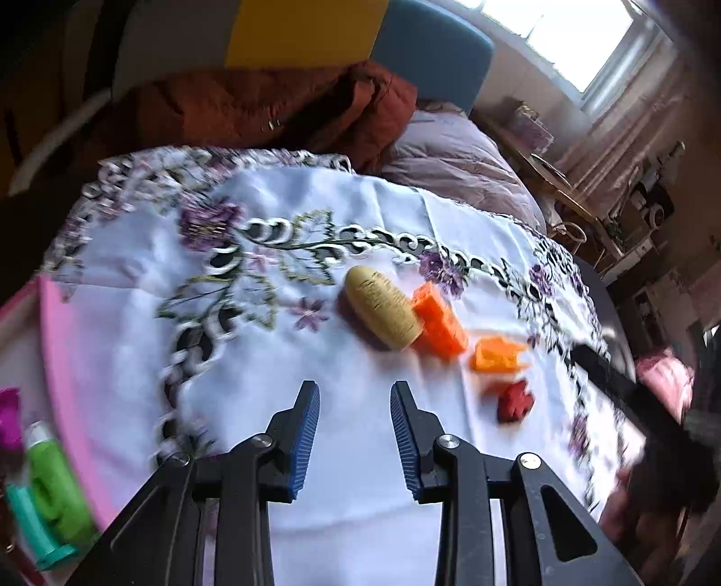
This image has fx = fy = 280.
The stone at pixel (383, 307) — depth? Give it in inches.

7.8 inches

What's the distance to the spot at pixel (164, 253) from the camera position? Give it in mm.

184 millimetres

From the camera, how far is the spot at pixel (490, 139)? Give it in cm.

51.6 centimetres

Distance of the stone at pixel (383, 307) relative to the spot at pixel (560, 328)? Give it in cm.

30.1 centimetres

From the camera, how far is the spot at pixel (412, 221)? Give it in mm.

295 millimetres

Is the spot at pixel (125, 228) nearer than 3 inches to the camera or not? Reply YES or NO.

NO

